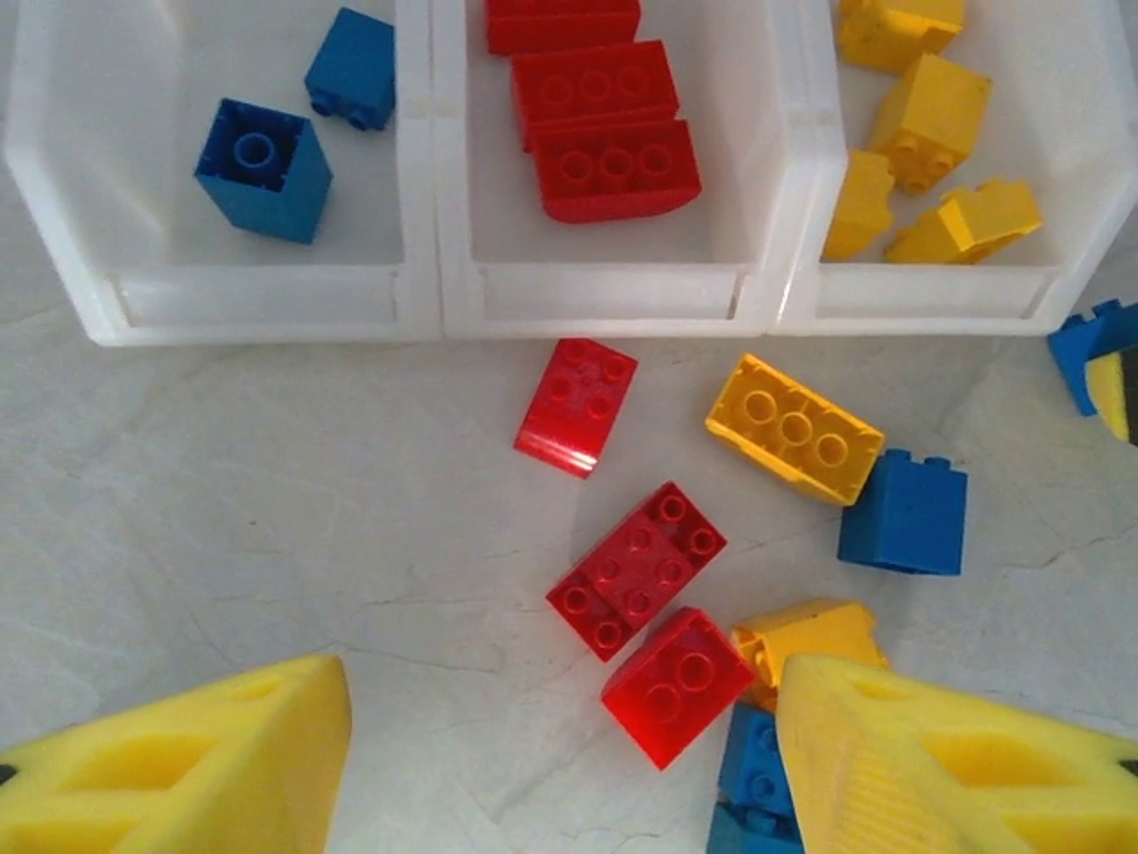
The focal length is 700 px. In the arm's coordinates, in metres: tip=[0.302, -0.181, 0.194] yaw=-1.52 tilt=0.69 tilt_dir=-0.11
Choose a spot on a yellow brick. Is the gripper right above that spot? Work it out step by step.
Yellow brick: pixel (769, 417)
Spot straight below the gripper: (501, 628)
Gap right in the image: about 0.099 m
Gap up in the image: about 0.077 m
Image right, in the arm's axes = (cos(yaw), sin(yaw)) = (cos(-1.52), sin(-1.52)) = (0.051, -0.999)
Image up, in the arm's axes = (-sin(yaw), cos(yaw)) = (0.999, 0.051)
Move = gap right * image right + gap up * image up = 0.099 * (0.051, -0.999) + 0.077 * (0.999, 0.051) = (0.082, -0.095) m
New position = tip + move = (0.302, -0.181) + (0.082, -0.095) = (0.384, -0.276) m
Distance to move = sqrt(0.082^2 + (-0.095)^2) = 0.125 m
Lined up (within 0.02 m)? 0.125 >= 0.02, so no
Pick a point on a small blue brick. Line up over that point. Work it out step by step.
Small blue brick: pixel (902, 525)
Spot straight below the gripper: (501, 628)
Gap right in the image: about 0.143 m
Gap up in the image: about 0.036 m
Image right, in the arm's axes = (cos(yaw), sin(yaw)) = (cos(-1.52), sin(-1.52)) = (0.051, -0.999)
Image up, in the arm's axes = (-sin(yaw), cos(yaw)) = (0.999, 0.051)
Move = gap right * image right + gap up * image up = 0.143 * (0.051, -0.999) + 0.036 * (0.999, 0.051) = (0.043, -0.141) m
New position = tip + move = (0.302, -0.181) + (0.043, -0.141) = (0.345, -0.322) m
Distance to move = sqrt(0.043^2 + (-0.141)^2) = 0.147 m
Lined up before the move (within 0.02 m)? 0.147 >= 0.02, so no
